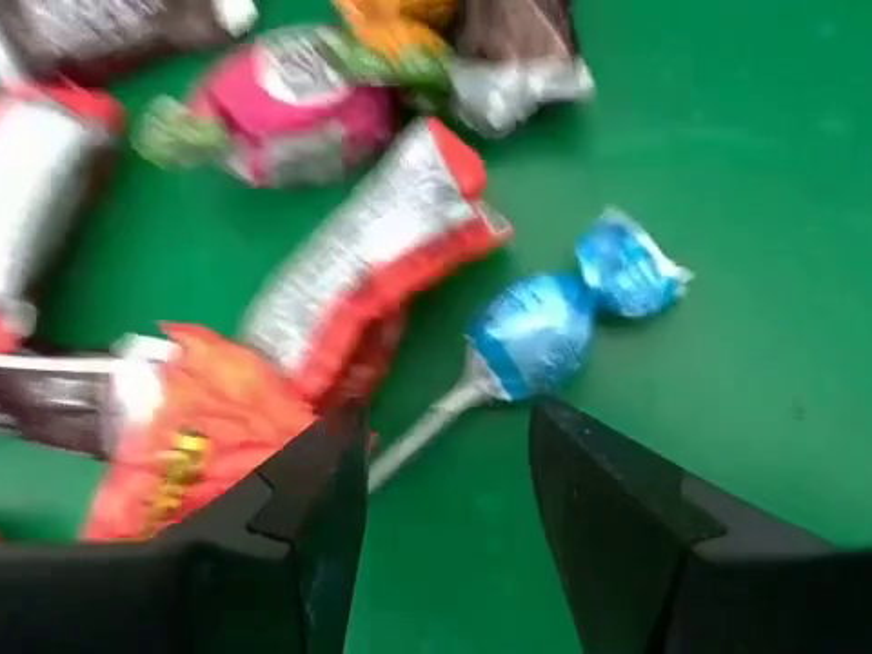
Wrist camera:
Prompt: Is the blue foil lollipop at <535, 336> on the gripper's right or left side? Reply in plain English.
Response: For alignment with the blue foil lollipop at <535, 336>, the direction of travel is right.

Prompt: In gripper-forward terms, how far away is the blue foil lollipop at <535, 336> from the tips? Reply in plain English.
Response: In the gripper's forward direction, the gap from the tips to the blue foil lollipop at <535, 336> measures 0.5 centimeters.

